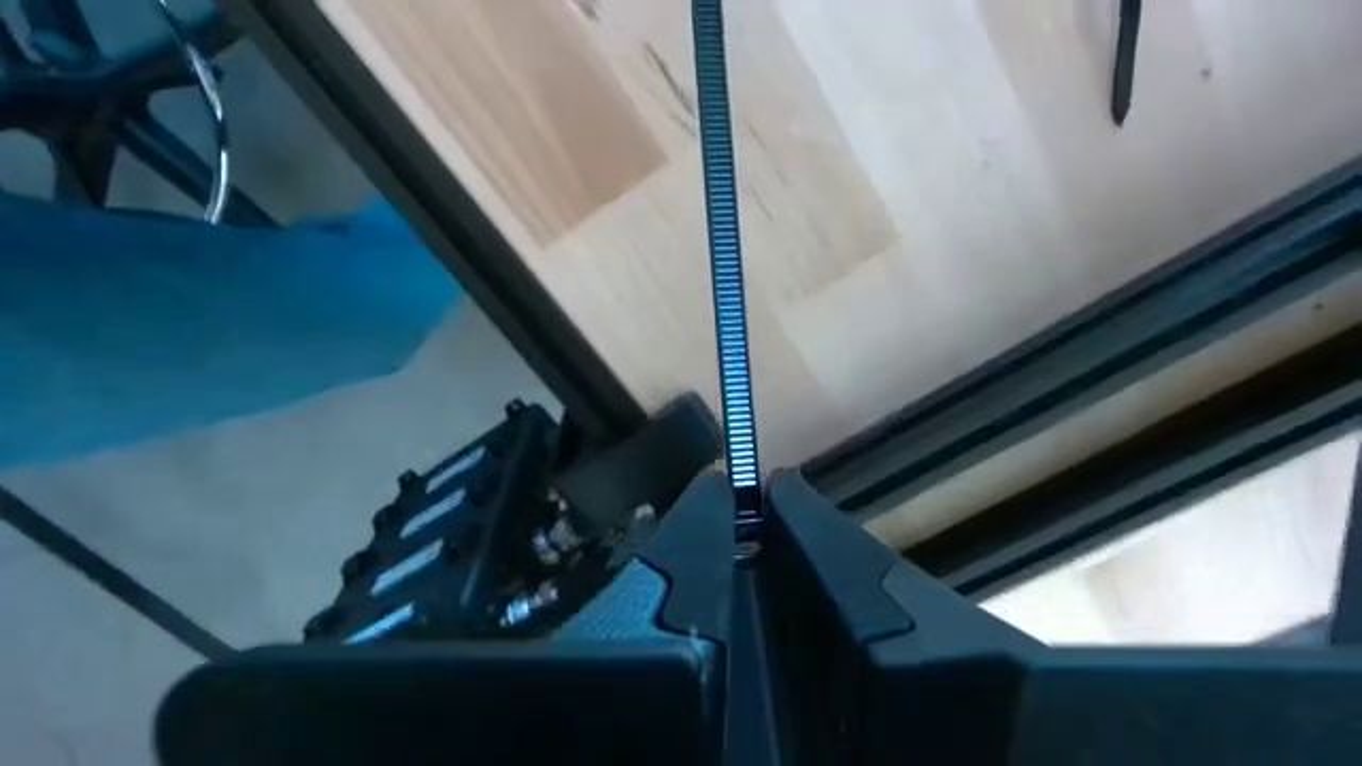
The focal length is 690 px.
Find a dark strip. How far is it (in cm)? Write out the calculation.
Position in the image: (1273, 415)
Endpoints: (1132, 439), (1168, 514)
Size in the image = sqrt((1168 - 1132)^2 + (514 - 439)^2) = 83 px
Actual size: about 2.6 cm
Depth = focal length * actual size / size in the image = 690 * 2.6 / 83 = 21.6 cm
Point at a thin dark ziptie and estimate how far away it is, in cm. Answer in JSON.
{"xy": [745, 456], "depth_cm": 9.7}
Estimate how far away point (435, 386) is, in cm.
104.8
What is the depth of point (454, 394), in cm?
105.6
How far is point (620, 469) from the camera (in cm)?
22.7
